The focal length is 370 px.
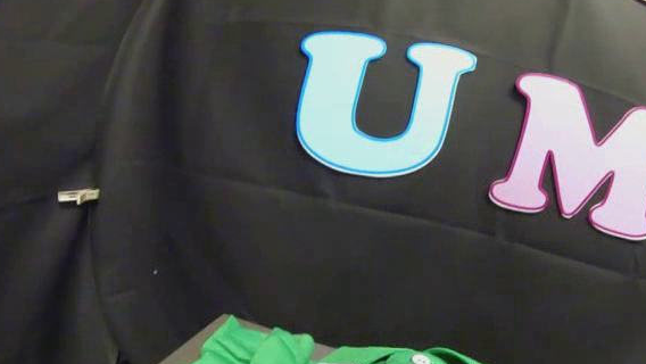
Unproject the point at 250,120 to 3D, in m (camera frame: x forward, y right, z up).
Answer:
(0.761, -0.154, 0.150)

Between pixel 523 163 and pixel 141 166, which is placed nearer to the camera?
pixel 523 163

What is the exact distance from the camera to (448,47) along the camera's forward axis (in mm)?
645

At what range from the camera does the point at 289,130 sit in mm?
741

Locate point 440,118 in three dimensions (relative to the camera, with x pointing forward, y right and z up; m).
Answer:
(0.662, 0.208, 0.140)

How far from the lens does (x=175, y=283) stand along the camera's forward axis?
892 millimetres

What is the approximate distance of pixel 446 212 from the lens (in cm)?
68.1

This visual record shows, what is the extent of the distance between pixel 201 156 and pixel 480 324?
29.17 inches

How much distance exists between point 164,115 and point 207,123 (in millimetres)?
134

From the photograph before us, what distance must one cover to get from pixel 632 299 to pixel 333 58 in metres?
0.861

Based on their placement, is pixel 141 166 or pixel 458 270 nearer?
pixel 458 270

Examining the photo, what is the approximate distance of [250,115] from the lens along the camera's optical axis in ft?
2.493

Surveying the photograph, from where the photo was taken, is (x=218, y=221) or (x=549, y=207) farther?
(x=218, y=221)

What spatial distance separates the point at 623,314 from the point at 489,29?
76.2 cm

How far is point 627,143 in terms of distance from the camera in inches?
21.70

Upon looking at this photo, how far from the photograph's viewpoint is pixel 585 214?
0.595 m

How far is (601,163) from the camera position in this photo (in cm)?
57.6
